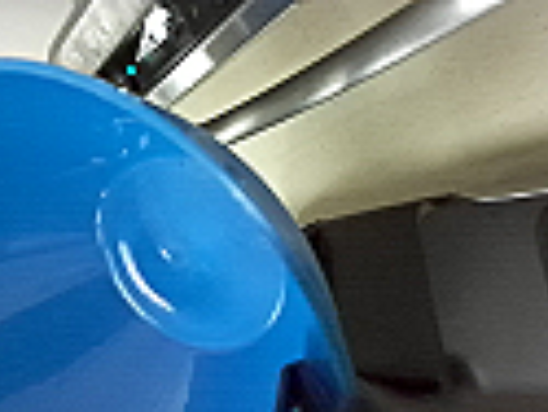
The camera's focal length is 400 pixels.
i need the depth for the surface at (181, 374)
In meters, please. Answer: 0.194 meters
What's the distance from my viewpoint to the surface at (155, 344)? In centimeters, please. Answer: 20.0 centimeters
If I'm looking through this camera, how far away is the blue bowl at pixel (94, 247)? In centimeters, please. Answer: 19.6 centimeters
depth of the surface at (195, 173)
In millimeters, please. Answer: 169 millimeters
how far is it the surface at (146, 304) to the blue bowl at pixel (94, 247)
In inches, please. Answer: 1.6 inches
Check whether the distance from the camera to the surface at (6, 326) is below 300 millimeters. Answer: yes
